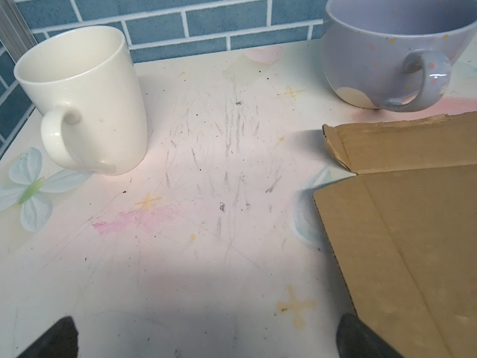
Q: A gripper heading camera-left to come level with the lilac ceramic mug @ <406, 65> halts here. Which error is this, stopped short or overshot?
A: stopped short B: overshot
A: B: overshot
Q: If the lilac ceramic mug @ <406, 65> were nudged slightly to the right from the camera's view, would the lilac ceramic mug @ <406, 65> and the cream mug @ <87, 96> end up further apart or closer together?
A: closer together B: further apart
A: B: further apart
